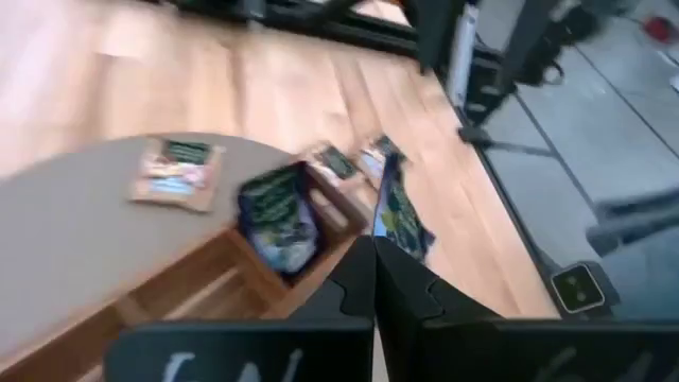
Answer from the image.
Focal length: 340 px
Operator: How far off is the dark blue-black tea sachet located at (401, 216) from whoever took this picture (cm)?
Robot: 15.1 cm.
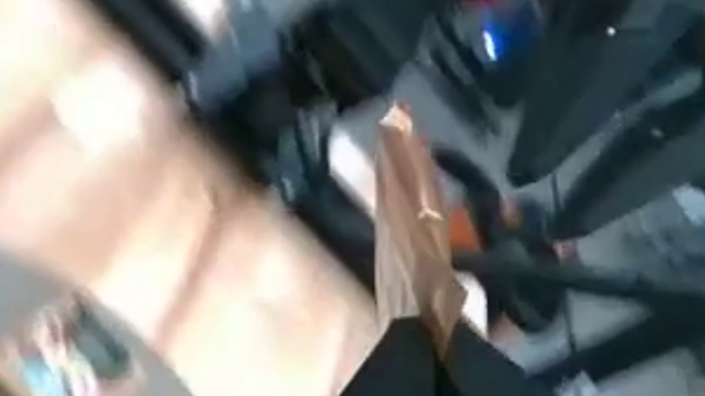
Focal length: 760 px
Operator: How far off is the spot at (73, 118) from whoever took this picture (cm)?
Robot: 49.0 cm.
